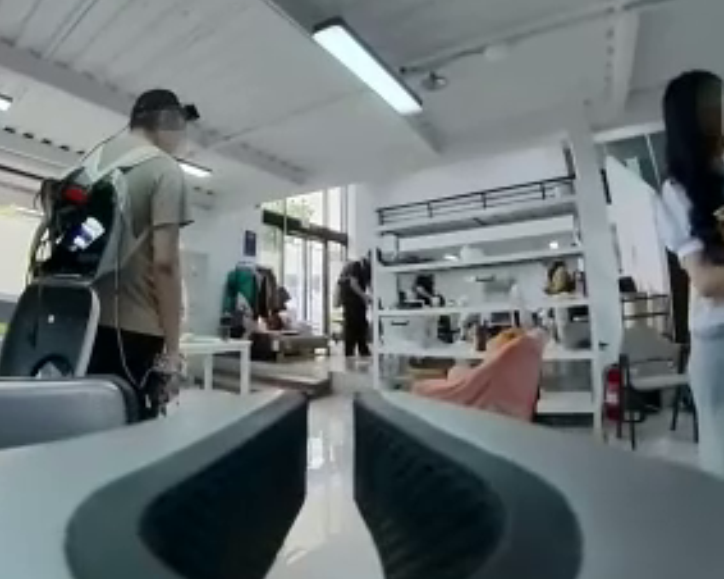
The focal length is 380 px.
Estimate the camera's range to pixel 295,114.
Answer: Roughly 341.1 centimetres from the viewpoint.
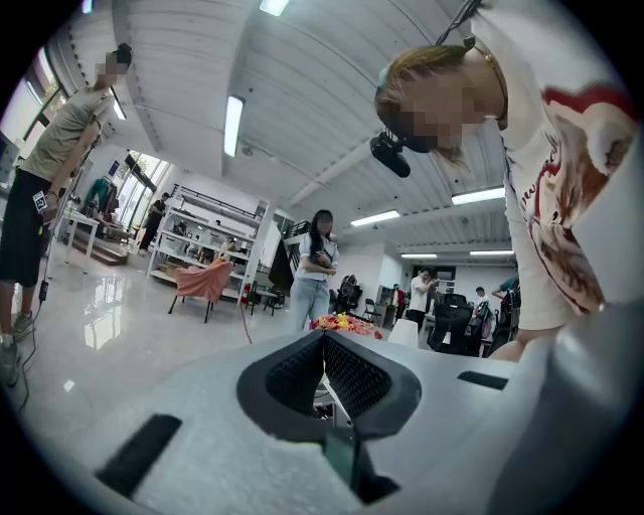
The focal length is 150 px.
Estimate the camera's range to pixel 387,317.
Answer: Roughly 449.9 centimetres from the viewpoint.
